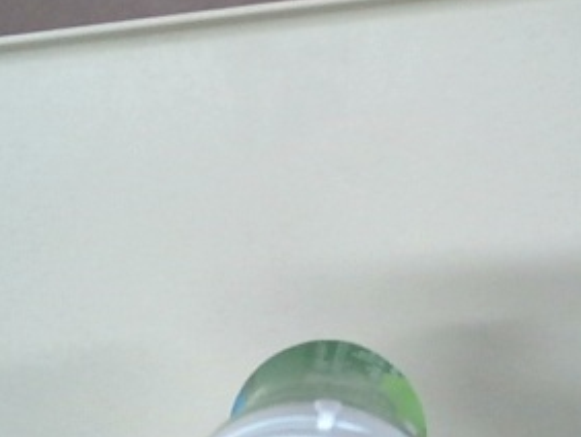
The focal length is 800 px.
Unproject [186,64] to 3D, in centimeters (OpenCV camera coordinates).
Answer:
(-4.2, -6.3, 33.4)

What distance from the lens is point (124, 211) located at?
0.345 meters

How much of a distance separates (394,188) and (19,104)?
0.161 metres

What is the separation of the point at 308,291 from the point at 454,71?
11.0 cm

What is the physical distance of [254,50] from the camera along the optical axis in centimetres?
32.9

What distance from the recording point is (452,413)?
1.105 feet

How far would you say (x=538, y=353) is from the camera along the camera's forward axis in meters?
0.328

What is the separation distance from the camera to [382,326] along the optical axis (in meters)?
0.336

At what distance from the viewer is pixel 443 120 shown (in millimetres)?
322

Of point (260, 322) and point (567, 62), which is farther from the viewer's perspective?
point (260, 322)

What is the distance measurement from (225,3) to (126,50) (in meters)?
0.045

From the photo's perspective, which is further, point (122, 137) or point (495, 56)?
point (122, 137)

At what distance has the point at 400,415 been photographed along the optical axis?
0.538 feet

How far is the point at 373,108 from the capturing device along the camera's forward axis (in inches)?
12.81

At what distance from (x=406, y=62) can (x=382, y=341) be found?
11.7cm

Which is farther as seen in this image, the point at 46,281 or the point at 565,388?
the point at 46,281

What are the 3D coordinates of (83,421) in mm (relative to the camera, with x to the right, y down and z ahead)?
(-91, 90, 359)

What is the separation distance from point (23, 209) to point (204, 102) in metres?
0.091

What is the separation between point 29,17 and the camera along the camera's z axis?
341mm

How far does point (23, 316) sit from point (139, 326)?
0.167 feet

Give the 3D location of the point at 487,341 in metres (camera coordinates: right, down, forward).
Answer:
(0.084, 0.052, 0.331)
